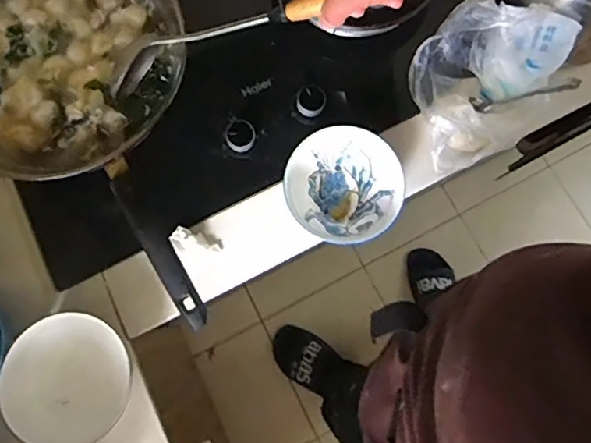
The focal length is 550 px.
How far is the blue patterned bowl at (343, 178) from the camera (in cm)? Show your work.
Opposite edges: (282, 183), (405, 183)
True size ≈ 15.9 cm
Size in pixels = 405 - 282 = 123 px
Depth = focal length · true size / size in pixels = 550 · 15.9 / 123 = 71.1 cm
